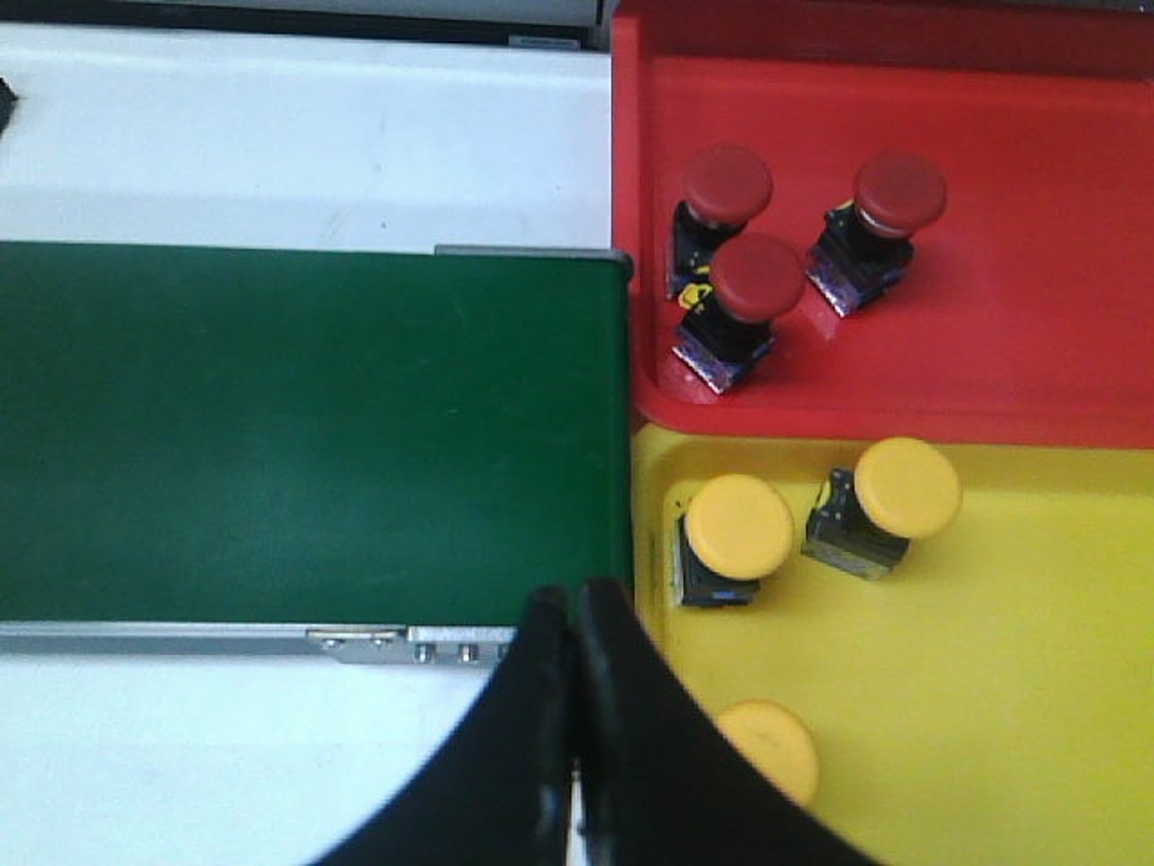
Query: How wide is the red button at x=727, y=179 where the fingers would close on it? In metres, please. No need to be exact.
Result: about 0.03m
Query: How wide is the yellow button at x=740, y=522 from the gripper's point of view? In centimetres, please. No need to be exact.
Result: about 4cm
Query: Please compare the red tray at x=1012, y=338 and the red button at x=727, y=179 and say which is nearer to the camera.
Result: the red button
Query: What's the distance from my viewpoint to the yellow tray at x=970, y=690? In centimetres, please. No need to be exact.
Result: about 36cm
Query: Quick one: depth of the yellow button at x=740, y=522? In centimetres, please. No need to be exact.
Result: about 31cm
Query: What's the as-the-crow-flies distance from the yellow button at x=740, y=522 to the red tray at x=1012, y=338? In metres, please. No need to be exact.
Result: about 0.21m
